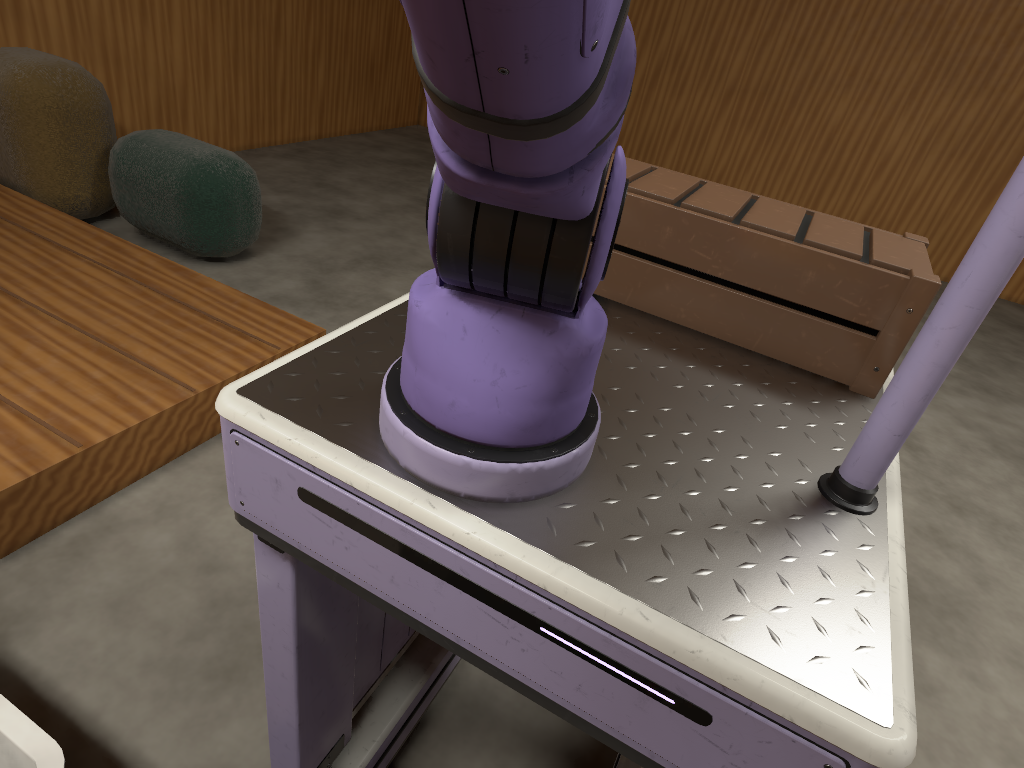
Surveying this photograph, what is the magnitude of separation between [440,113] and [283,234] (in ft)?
10.723

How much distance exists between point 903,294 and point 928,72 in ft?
15.292

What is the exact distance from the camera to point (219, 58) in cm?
396.2

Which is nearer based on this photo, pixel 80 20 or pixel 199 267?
pixel 199 267

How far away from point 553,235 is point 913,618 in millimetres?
1897

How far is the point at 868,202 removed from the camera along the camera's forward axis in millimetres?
4630

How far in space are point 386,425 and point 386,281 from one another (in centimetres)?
259.8

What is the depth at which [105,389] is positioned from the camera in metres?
1.702

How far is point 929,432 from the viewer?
265.7cm

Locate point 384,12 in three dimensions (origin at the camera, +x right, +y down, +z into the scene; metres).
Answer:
(-1.042, -3.037, 5.096)

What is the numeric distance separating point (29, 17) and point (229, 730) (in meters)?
3.517

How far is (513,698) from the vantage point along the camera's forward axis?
4.433 ft

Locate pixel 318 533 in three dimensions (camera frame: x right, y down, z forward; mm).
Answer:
(-167, 129, 537)

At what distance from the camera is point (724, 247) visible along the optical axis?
740 mm

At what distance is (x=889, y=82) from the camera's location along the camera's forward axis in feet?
14.052

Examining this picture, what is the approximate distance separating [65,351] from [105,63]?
2.448 metres

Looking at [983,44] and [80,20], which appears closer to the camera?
[80,20]

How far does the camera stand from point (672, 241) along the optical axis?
76.5 centimetres

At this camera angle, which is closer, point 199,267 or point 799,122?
point 199,267

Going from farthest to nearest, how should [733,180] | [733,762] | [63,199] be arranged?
[733,180] → [63,199] → [733,762]

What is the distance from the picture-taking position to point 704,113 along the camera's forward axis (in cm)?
488.5

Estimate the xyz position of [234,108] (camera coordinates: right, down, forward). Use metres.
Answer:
(-1.868, -1.855, 4.197)

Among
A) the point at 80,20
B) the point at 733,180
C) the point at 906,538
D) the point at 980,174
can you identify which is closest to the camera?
the point at 906,538
